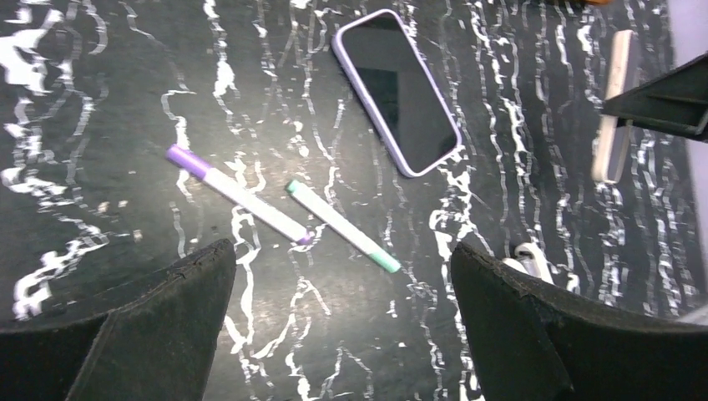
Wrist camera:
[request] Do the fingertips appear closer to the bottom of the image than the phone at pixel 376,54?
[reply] yes
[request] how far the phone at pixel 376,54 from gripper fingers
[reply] 23.7 cm
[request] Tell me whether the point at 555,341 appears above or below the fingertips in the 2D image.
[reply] below
